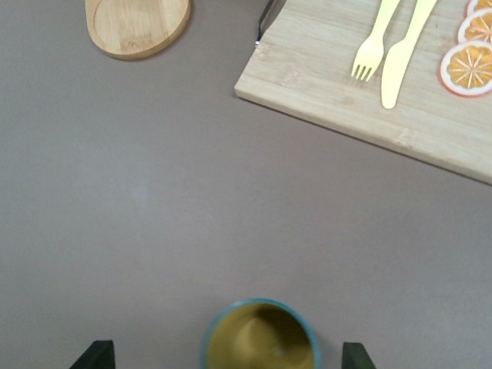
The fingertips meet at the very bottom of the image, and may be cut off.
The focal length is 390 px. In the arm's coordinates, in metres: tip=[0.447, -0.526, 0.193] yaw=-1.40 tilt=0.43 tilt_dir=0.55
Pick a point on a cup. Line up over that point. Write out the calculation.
Cup: at (259, 363)
Spot straight below the gripper: (278, 353)
Error right in the picture ≈ -0.018 m
Error up in the picture ≈ -0.008 m
Picture right, in the arm's axes = (cos(yaw), sin(yaw)) = (cos(-1.40), sin(-1.40)) = (0.170, -0.985)
Picture up, in the arm's axes = (-sin(yaw), cos(yaw)) = (0.985, 0.170)
Move = error right × picture right + error up × picture up = -0.018 × (0.170, -0.985) + (-0.008) × (0.985, 0.170) = (-0.011, 0.016) m
New position = tip + move = (0.447, -0.526) + (-0.011, 0.016) = (0.436, -0.510) m
Length of the move = √((-0.011)² + 0.016²) = 0.019 m
Lined up to begin with (within 0.02 m)? 0.019 < 0.02, so yes
